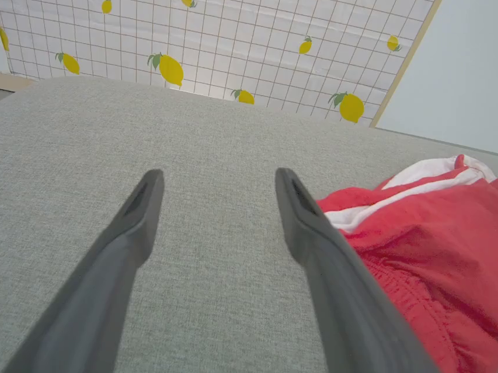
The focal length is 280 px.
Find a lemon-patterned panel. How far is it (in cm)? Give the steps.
Pixel: (215, 23)
Endpoints: (9, 41), (415, 41)
Size in pixels = 415 − 9 = 406 px
Physical size ≈ 123.4 cm
Distance from the camera = focal length × physical size ÷ size in pixels = 280 × 123.4 ÷ 406 = 85.1 cm
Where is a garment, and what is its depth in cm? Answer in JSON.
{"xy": [447, 238], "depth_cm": 15.5}
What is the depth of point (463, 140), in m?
1.05
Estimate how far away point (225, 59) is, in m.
0.86
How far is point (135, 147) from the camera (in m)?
0.28
